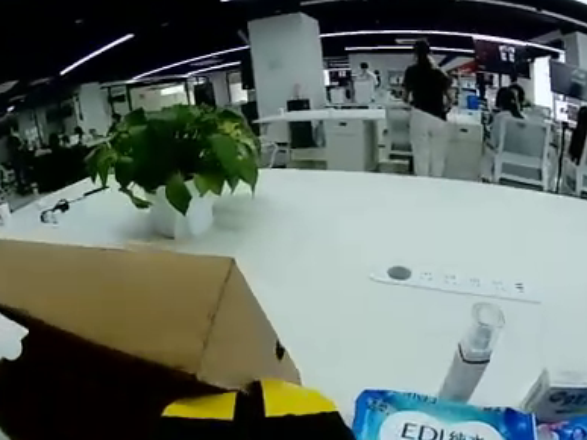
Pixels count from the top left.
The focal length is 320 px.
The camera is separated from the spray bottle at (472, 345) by 21.4 centimeters.
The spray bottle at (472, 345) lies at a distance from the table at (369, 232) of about 41.7 centimeters.
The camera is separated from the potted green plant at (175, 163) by 56.7 centimeters.
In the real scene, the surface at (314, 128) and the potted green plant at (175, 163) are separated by 446.1 centimeters, point to point.
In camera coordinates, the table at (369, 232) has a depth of 62.5 centimeters.
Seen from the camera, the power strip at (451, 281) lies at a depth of 45.1 centimeters.
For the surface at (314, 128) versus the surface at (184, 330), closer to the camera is the surface at (184, 330).
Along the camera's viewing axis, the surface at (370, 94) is 500.1 centimeters out.
